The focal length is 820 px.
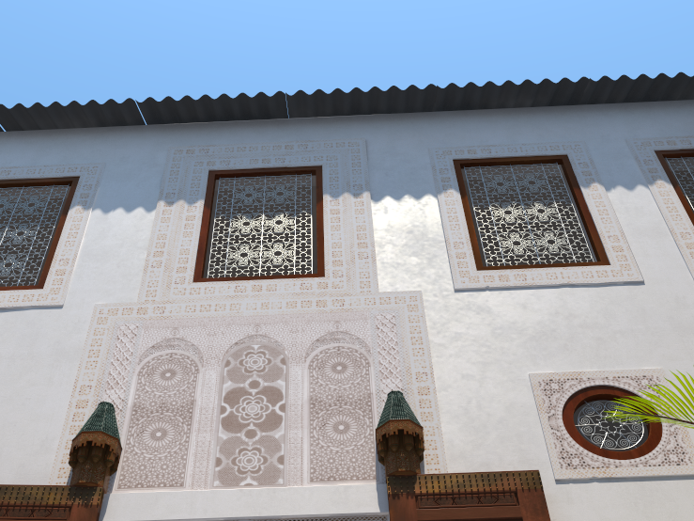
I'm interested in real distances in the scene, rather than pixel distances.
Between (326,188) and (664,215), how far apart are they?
177 cm

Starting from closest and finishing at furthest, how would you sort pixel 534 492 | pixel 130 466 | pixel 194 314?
1. pixel 534 492
2. pixel 130 466
3. pixel 194 314

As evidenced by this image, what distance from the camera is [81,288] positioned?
158 inches

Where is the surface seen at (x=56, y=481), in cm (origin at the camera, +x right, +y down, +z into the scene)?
(-114, 86, 312)

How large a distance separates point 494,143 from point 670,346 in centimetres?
175

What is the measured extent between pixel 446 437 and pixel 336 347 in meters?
0.68

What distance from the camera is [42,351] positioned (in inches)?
145

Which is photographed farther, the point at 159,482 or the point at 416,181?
the point at 416,181

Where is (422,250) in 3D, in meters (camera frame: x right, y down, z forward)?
(0.38, -0.05, 4.18)

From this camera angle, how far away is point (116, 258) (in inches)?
165

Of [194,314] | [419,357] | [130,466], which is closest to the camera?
[130,466]

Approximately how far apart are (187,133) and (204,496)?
2.68 m

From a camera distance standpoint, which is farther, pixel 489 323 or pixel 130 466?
pixel 489 323

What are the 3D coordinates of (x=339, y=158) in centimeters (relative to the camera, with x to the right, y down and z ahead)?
(-4, -58, 483)

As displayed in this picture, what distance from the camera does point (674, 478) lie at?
3.09 meters

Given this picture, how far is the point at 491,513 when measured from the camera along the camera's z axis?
2902 millimetres

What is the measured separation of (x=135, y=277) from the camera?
4.07 meters

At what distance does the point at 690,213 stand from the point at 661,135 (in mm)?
743

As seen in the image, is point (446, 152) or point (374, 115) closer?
point (446, 152)

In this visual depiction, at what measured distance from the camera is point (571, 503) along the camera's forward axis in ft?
9.87

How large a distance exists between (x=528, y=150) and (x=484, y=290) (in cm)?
123

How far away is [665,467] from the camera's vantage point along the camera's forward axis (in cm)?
312

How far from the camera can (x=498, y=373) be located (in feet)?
11.6
